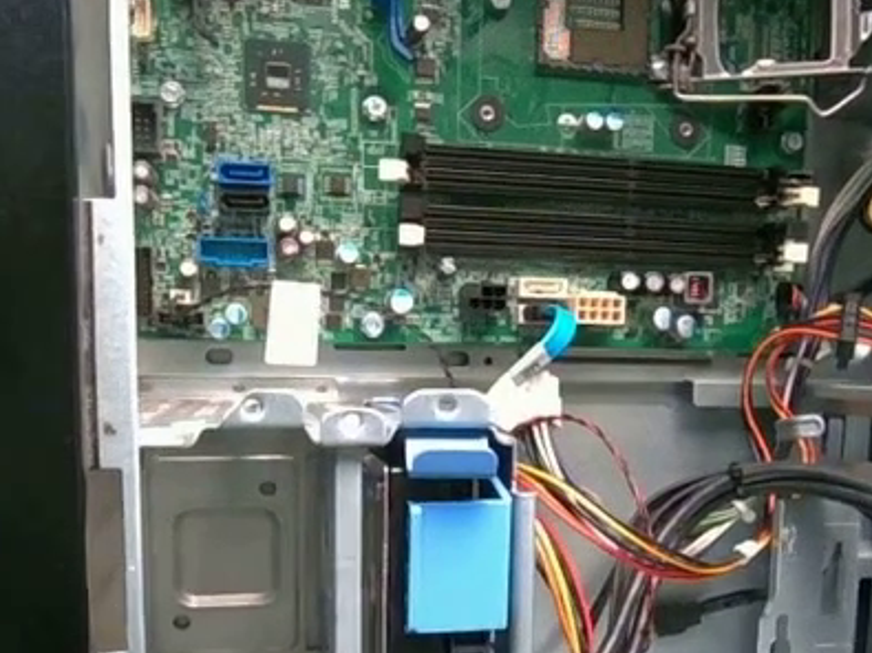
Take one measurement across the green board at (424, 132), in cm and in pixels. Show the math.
Physical size ~ 23.6 cm
Endpoints: (144, 132), (804, 132)
Size in the image = 804 - 144 = 660 px
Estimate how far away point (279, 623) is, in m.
0.32
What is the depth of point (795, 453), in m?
0.32
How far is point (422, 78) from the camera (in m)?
0.29
